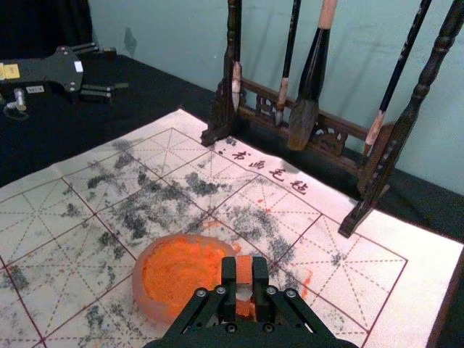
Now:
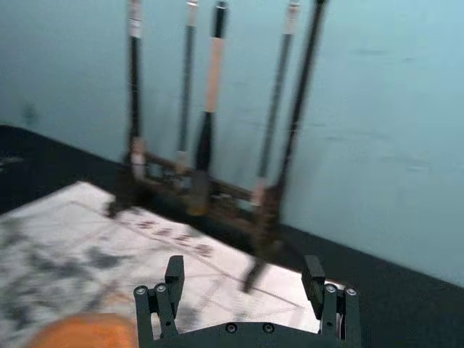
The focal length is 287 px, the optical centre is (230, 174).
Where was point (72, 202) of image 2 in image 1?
[171, 128]
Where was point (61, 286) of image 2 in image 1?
[167, 206]
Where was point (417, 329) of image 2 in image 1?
out of view
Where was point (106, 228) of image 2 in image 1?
[204, 155]
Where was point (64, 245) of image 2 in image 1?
[167, 169]
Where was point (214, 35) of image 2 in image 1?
out of view
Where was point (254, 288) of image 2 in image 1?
[355, 232]
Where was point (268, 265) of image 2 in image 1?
[373, 211]
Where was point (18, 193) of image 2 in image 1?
[126, 118]
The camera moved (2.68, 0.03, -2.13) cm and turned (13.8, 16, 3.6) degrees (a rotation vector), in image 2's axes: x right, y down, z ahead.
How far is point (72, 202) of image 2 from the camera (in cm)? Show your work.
In image 1: (171, 128)
Lens distortion: small
With the camera's turn undone = (171, 128) rotated by (-13.8, -16, -3.6) degrees = (80, 204)
Shift in x = 80 − 72 = 8 px, too small to triangulate
Depth by eye ≈ 48.2 cm
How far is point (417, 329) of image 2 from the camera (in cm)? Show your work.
In image 1: out of view, so can't triangulate
Depth by eye ≈ 32.4 cm
